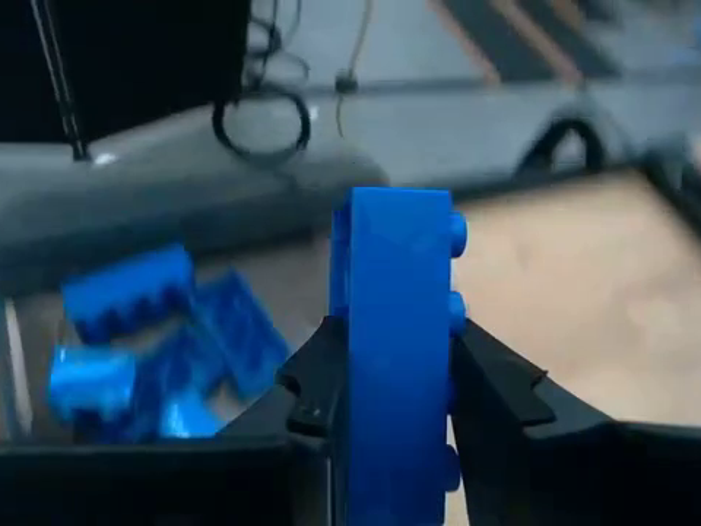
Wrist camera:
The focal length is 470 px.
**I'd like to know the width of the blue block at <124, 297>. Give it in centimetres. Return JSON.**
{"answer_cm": 3.6}

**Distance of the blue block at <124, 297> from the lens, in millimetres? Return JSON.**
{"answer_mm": 239}

